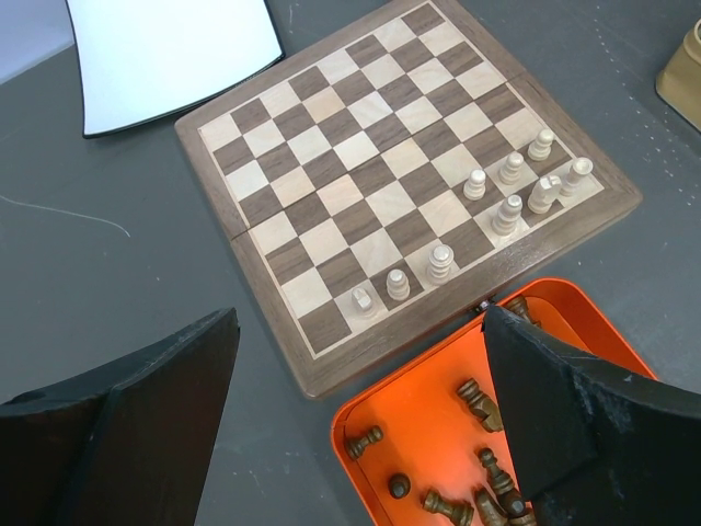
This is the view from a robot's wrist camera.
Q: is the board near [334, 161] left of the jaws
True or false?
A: True.
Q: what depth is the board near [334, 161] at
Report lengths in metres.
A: I'd say 0.358 metres.
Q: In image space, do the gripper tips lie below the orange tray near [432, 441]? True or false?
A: False.
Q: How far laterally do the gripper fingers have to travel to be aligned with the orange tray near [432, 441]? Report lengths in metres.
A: I'd say 0.052 metres right.
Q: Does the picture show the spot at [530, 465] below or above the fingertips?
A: In the picture, the spot at [530, 465] is below the fingertips.
